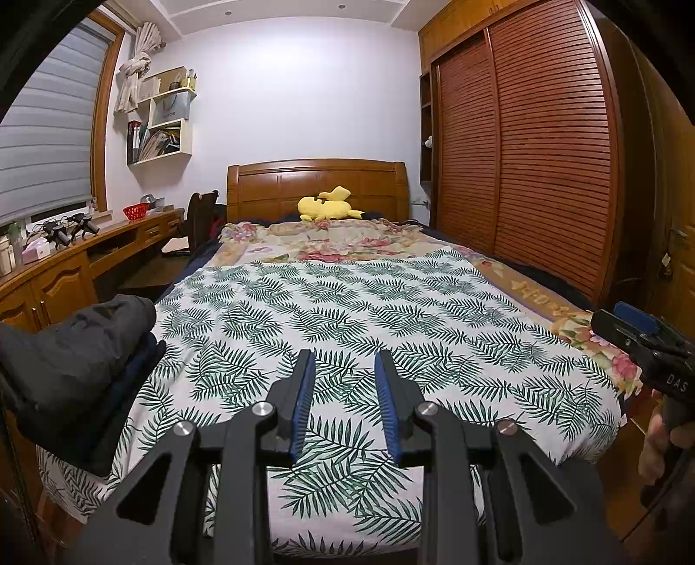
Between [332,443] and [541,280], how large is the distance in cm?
90.0

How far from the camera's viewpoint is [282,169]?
190.5 cm

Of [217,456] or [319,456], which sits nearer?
[217,456]

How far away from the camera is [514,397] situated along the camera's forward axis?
1.216 feet

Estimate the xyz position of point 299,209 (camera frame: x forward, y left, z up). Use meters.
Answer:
(1.825, 0.323, 0.563)

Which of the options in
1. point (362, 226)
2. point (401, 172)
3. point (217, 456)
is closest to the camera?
point (217, 456)

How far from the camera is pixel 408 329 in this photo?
2.097 ft

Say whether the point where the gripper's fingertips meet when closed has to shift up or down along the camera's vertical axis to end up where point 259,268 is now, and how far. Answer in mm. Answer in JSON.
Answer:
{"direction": "up", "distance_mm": 116}

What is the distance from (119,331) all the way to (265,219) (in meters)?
1.701

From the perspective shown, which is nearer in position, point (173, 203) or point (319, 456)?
point (319, 456)

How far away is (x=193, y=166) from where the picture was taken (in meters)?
1.793

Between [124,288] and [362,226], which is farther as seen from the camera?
[362,226]

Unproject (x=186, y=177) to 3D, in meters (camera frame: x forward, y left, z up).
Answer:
(1.813, 1.330, 0.938)

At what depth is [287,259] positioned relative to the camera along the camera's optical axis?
1.202 meters

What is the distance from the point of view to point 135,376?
351 mm

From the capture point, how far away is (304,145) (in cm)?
191.7

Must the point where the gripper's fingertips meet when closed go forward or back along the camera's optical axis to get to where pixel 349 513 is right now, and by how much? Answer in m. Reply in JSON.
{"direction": "forward", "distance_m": 0.095}

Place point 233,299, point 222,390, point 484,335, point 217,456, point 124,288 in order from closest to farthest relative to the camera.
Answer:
1. point 217,456
2. point 222,390
3. point 484,335
4. point 233,299
5. point 124,288

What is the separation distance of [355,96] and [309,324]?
2.067 meters

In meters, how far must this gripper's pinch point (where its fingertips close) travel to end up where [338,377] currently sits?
0.377

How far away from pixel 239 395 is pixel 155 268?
1.349 m

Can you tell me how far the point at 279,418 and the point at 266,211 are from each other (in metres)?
2.031

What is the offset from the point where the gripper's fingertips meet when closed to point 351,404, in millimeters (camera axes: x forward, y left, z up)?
(279, -10, -155)

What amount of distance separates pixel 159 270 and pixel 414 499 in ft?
5.267

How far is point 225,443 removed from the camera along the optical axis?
6.1 cm

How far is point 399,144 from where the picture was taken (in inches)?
79.96

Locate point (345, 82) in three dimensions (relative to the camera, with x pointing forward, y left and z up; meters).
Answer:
(1.755, -0.005, 1.738)
